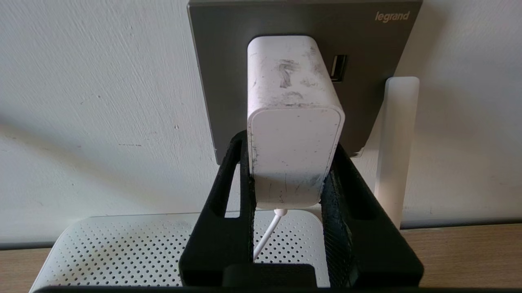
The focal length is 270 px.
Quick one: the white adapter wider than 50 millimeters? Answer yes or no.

no

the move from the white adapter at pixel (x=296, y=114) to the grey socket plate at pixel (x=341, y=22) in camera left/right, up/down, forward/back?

right: 22 millimeters, up: 40 millimeters, forward: 23 millimeters

